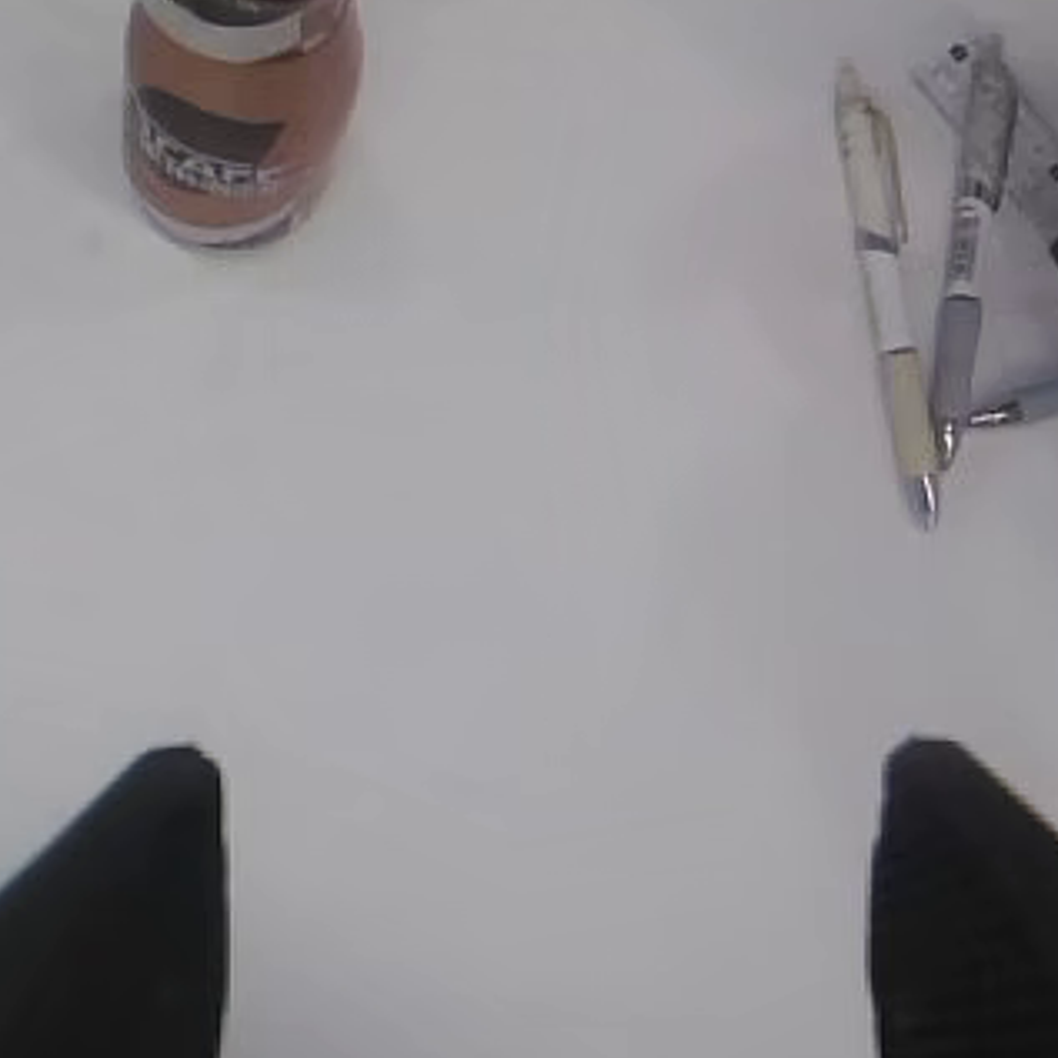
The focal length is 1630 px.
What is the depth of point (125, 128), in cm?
43.8
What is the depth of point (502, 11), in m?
0.506
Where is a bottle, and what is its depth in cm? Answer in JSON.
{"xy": [241, 31], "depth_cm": 35.8}
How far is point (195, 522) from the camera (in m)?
0.448
